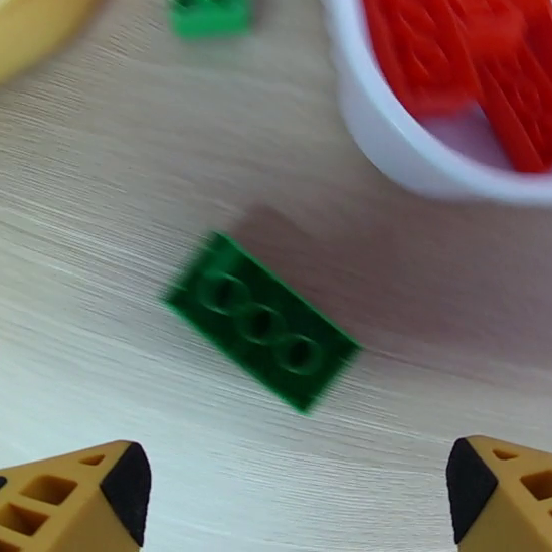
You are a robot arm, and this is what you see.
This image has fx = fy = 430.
Query: Compute the distance along the gripper's forward axis from the finger tips to the yellow container near (34, 7). Roughly is fine.
Result: approximately 9 centimetres
Query: What lateral offset do the fingertips have to make up to be aligned with the long green lego near (227, 296)? Roughly is fine.
Result: left 2 centimetres
Query: What is the depth gap between the gripper fingertips and the long green lego near (227, 296), along the approach direction only? Roughly is fine.
Result: approximately 6 centimetres
Query: Work out how far left or right the white container near (445, 158) is from the claw. Roughly is fine.
Result: right 4 centimetres
